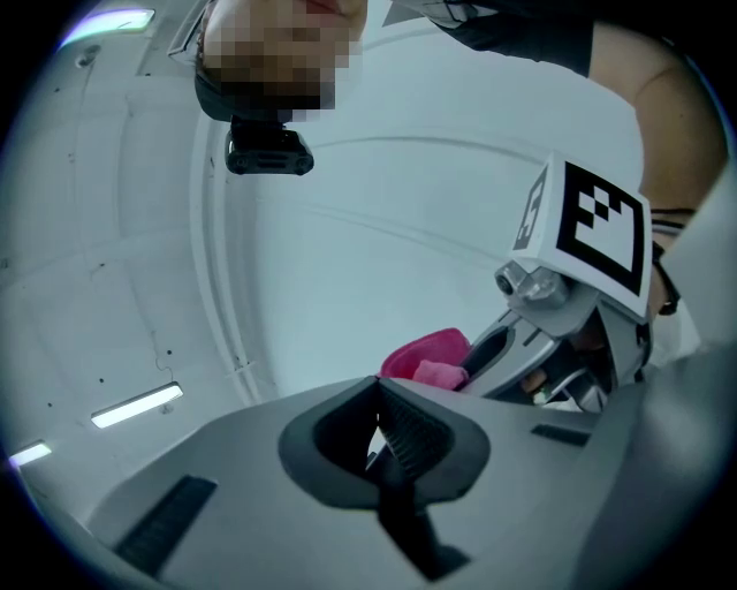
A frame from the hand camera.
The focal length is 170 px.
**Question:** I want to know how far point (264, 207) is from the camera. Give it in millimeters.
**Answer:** 1032 millimeters

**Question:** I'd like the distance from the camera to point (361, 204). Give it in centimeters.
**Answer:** 59.5 centimeters

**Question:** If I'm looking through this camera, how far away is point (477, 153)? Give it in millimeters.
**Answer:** 339 millimeters

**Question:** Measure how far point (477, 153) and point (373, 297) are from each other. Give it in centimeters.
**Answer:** 58.1 centimeters

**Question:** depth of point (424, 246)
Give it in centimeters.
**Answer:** 50.9 centimeters

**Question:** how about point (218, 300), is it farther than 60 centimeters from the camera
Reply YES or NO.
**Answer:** YES

